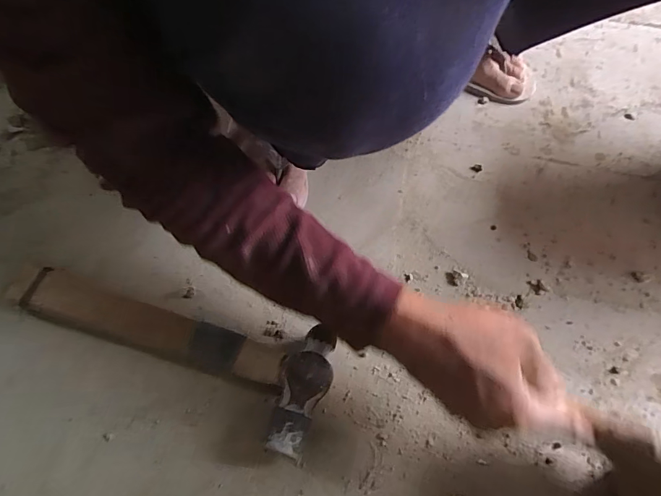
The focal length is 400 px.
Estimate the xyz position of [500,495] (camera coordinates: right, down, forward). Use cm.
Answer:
(13.5, 19.8, 33.3)

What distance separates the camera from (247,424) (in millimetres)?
339

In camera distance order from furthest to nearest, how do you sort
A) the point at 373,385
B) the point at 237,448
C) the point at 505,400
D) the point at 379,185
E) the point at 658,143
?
the point at 658,143 > the point at 379,185 > the point at 373,385 > the point at 237,448 > the point at 505,400

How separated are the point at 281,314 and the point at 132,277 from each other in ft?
0.497

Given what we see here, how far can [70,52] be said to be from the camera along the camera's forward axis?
7.70 inches

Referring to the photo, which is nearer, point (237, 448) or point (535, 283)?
point (237, 448)

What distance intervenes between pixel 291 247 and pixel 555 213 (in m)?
0.364

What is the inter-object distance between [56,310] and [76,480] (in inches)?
5.54

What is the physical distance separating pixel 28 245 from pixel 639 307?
0.618m

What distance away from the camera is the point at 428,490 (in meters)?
0.330

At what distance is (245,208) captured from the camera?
0.264 metres

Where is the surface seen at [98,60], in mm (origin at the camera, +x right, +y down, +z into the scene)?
(-122, -98, 205)

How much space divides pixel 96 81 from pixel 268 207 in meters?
0.121

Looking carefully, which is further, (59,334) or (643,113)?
(643,113)

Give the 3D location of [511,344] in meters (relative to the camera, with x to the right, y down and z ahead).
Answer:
(0.109, 0.059, 0.253)

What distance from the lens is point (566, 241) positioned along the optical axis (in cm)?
46.4

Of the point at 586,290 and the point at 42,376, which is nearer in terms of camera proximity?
the point at 42,376

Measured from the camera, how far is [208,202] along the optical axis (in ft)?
0.851

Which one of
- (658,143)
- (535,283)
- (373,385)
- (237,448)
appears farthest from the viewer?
(658,143)

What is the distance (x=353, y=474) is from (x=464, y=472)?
0.091 metres

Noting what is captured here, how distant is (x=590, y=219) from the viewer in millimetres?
489

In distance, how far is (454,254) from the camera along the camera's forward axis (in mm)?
442

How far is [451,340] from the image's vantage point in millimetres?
249
